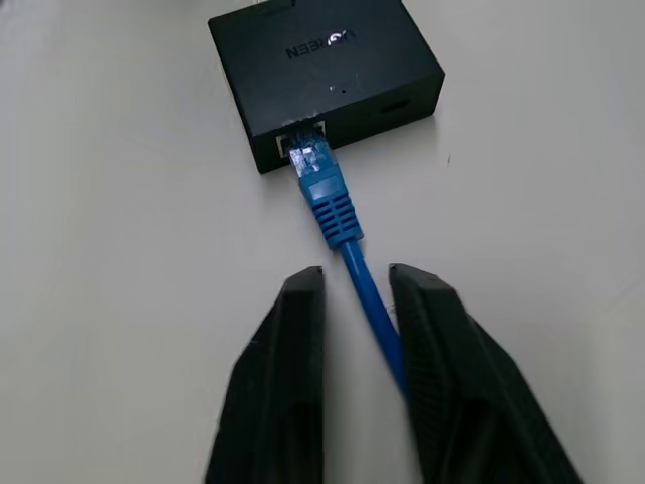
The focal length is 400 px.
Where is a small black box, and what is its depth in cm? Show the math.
Location: (348, 68)
Edge pixels: (234, 97), (420, 33)
Size in pixels = sqrt((420 - 234)^2 + (97 - 33)^2) = 197 px
Actual size ≈ 5.4 cm
Depth = focal length * actual size / size in pixels = 400 * 5.4 / 197 = 11.0 cm
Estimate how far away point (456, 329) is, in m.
0.068
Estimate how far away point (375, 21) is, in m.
0.112
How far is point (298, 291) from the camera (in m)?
0.076
